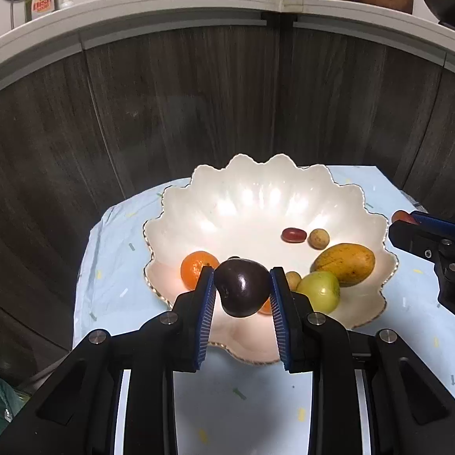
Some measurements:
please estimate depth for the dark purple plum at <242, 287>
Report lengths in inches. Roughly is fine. I'd say 4 inches.
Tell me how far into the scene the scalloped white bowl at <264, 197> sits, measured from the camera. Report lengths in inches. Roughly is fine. Maybe 14 inches.
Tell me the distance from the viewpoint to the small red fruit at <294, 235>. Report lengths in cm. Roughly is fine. 30 centimeters from the camera.
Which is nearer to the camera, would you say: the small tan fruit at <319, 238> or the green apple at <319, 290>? The green apple, by the look of it.
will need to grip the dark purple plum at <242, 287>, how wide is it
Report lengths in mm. Best guess: 25 millimeters.
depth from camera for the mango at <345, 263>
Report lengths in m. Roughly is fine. Approximately 0.24 meters.
